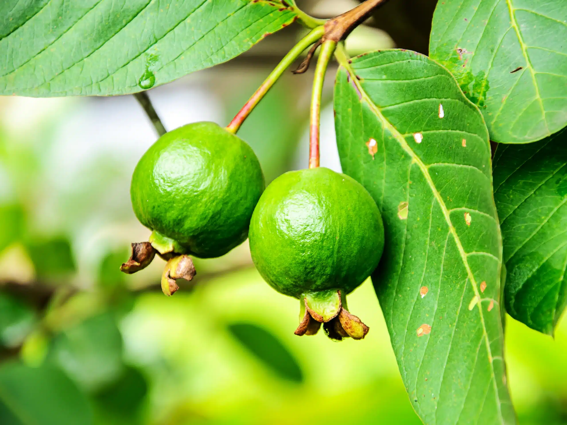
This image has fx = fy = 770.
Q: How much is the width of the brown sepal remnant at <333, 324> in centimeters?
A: 1.8
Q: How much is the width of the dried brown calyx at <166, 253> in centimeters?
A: 1.9
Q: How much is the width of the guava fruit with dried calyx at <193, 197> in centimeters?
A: 3.3
